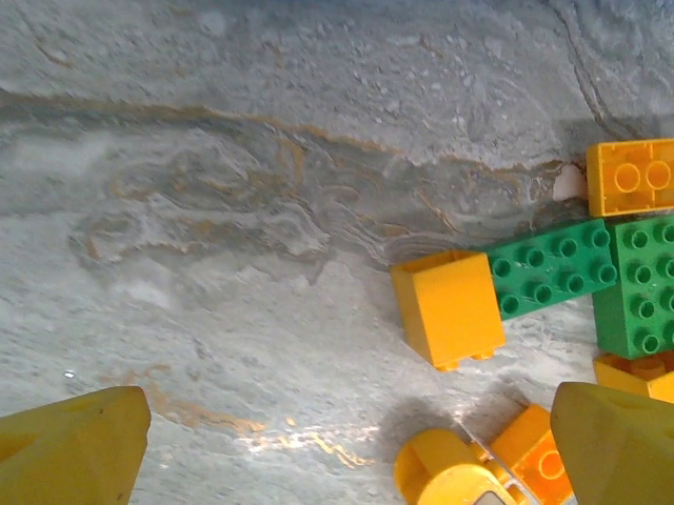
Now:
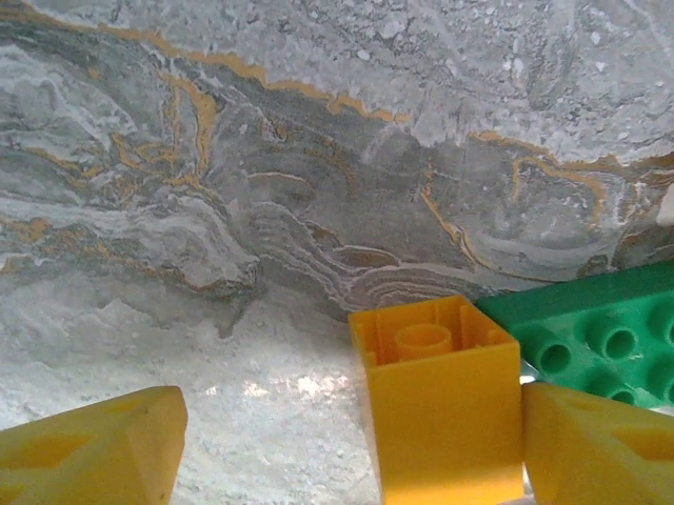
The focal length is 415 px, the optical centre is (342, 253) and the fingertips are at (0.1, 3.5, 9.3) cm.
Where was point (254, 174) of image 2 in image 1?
[324, 187]
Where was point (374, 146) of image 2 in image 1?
[389, 167]
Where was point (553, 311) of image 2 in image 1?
[499, 247]
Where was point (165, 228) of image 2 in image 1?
[277, 221]
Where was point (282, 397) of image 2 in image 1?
[348, 322]
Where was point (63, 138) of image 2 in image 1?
[222, 175]
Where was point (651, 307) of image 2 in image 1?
[551, 238]
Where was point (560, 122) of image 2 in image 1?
[488, 147]
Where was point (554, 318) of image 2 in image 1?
[500, 248]
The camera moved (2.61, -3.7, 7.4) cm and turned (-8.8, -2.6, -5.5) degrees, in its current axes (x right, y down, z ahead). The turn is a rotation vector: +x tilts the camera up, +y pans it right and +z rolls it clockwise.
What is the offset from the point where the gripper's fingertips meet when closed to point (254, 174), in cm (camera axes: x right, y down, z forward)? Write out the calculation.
Same point in image 1: (324, 187)
Lens distortion: small
With the camera's turn undone = (324, 187) rotated by (8.8, 2.6, 5.5) degrees = (352, 119)
Shift in x = 352 − 254 = 98 px
Pixels from centre = 352 − 342 = 10 px
Depth = (focal length × move right − pixels from centre × move ahead) / shift = (415 × 2.61 − 10 × 7.4) / 98 = (1083.15 − 74) / 98 = 1009.15 / 98 = 10.3 cm
Right of the camera = (x − centre x) × depth / focal length = (254 − 342) × 10.3 / 415 = -2.2 cm
Down from the camera = (y − centre y) × depth / focal length = (174 − 253) × 10.3 / 415 = -2.0 cm
From the fingertips = (right, down, depth) − fingertips = (-2.2, -2.0, 10.3) − (0.1, 3.5, 9.3) = (-2.3, -5.5, 1.0) cm
Between the fingers? no
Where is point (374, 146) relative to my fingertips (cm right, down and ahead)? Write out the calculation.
Same point in image 1: (389, 167)
Lens distortion: small
With the camera's turn undone = (389, 167) rotated by (8.8, 2.6, 5.5) degrees = (422, 103)
Shift in x = 422 − 374 = 48 px
Pixels from centre = 422 − 342 = 80 px
Depth = (focal length × move right − pixels from centre × move ahead) / shift = (415 × 2.61 − 80 × 7.4) / 48 = (1083.15 − 592) / 48 = 491.15 / 48 = 10.2 cm
Right of the camera = (x − centre x) × depth / focal length = (374 − 342) × 10.2 / 415 = 0.8 cm
Down from the camera = (y − centre y) × depth / focal length = (146 − 253) × 10.2 / 415 = -2.6 cm
From the fingertips = (right, down, depth) − fingertips = (0.8, -2.6, 10.2) − (0.1, 3.5, 9.3) = (0.7, -6.1, 0.9) cm
Between the fingers? no
